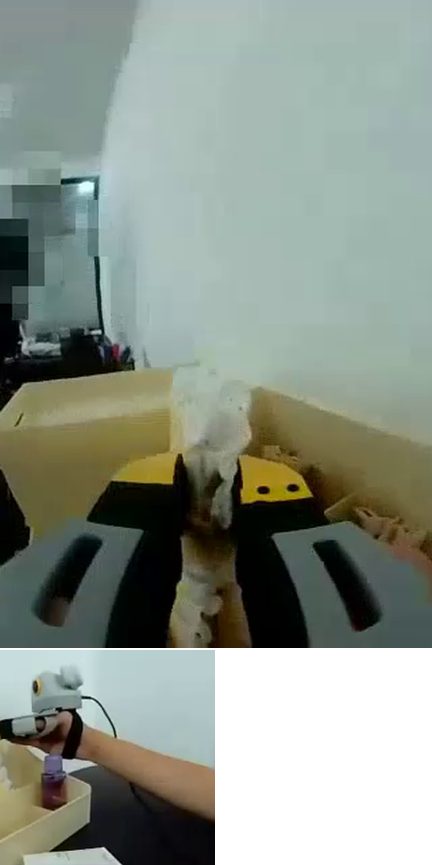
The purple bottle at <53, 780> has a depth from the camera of 328 mm.
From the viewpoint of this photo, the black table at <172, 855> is 281 mm away.
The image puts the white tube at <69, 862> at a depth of 231 mm.
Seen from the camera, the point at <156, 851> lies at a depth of 292 mm.
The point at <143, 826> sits 364 mm from the camera.
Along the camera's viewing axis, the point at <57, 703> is 331 mm out.
